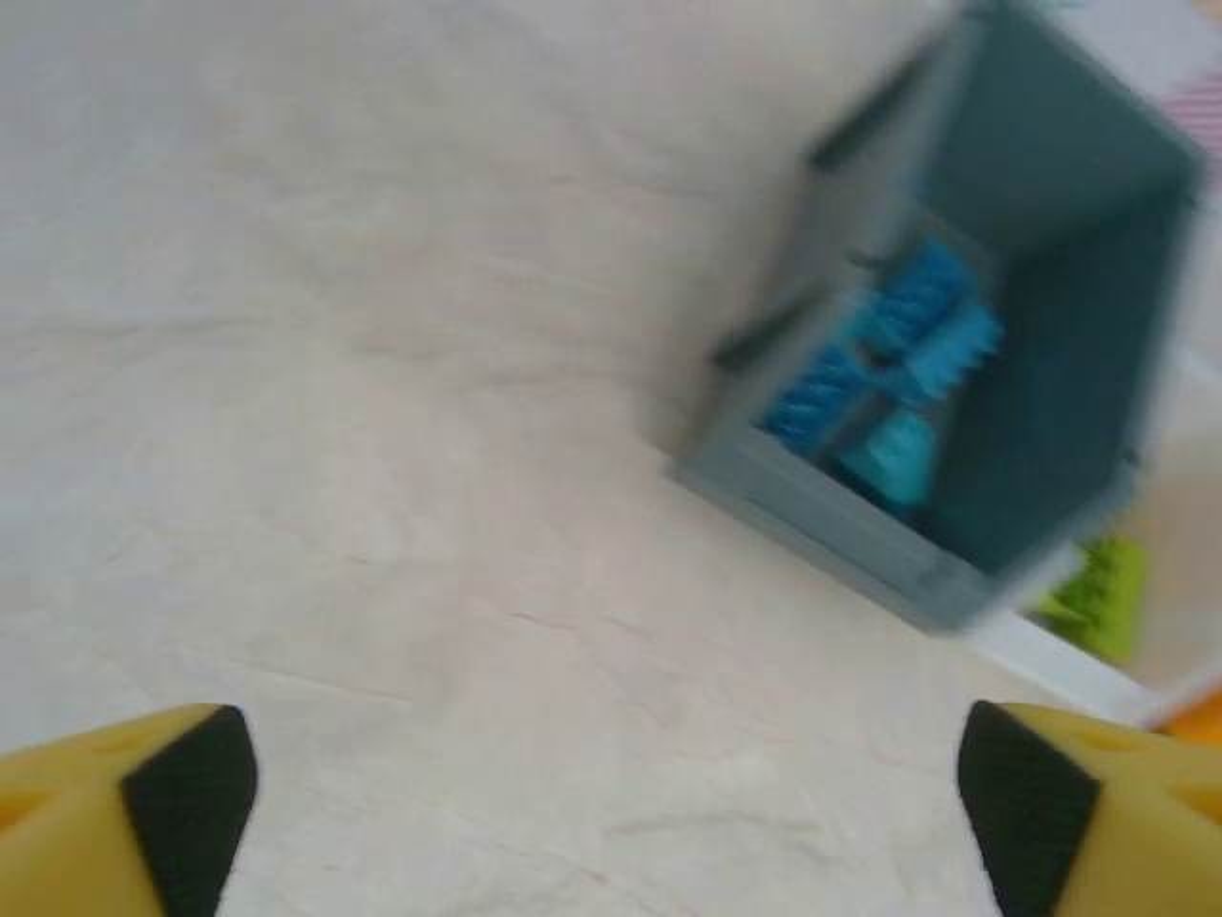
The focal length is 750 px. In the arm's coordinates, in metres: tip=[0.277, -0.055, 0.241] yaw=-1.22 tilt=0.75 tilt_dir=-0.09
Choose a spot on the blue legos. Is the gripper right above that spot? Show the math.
Blue legos: at (936, 358)
Where the gripper would land: (396, 664)
Offset right in the image ≈ 0.250 m
Offset up in the image ≈ 0.142 m
Image right, in the arm's axes = (cos(yaw), sin(yaw)) = (cos(-1.22), sin(-1.22)) = (0.344, -0.939)
Image up, in the arm's axes = (-sin(yaw), cos(yaw)) = (0.939, 0.344)
Move = offset right · image right + offset up · image up = 0.250 · (0.344, -0.939) + 0.142 · (0.939, 0.344) = (0.219, -0.186) m
Target = tip + move = (0.277, -0.055) + (0.219, -0.186) = (0.496, -0.241) m
Distance to move = √(0.219² + (-0.186)²) = 0.287 m
Lined up (within 0.02 m)? 0.287 ≥ 0.02, so no
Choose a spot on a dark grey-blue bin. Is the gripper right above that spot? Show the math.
Dark grey-blue bin: at (1068, 363)
Where the gripper would land: (396, 664)
Offset right in the image ≈ 0.287 m
Offset up in the image ≈ 0.130 m
Image right, in the arm's axes = (cos(yaw), sin(yaw)) = (cos(-1.22), sin(-1.22)) = (0.344, -0.939)
Image up, in the arm's axes = (-sin(yaw), cos(yaw)) = (0.939, 0.344)
Move = offset right · image right + offset up · image up = 0.287 · (0.344, -0.939) + 0.130 · (0.939, 0.344) = (0.221, -0.225) m
Target = tip + move = (0.277, -0.055) + (0.221, -0.225) = (0.498, -0.280) m
Distance to move = √(0.221² + (-0.225)²) = 0.315 m
Lined up (within 0.02 m)? 0.315 ≥ 0.02, so no
